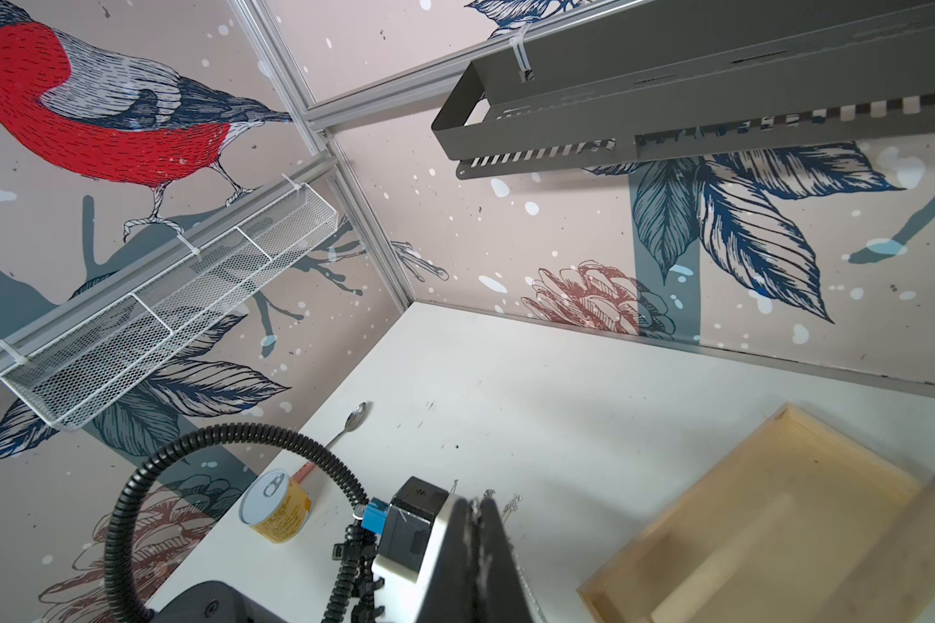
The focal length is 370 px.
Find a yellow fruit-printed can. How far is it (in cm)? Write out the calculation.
Position in the image: (275, 504)
Opposite edges: (250, 486), (302, 524)
Apparent span = √((302 - 250)² + (524 - 486)²) = 64 px
True span ≈ 9.4 cm
Distance = focal length × true span / apparent span = 370 × 9.4 / 64 = 54.3 cm
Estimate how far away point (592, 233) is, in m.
0.568
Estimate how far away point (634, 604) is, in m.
0.362
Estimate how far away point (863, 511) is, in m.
0.354
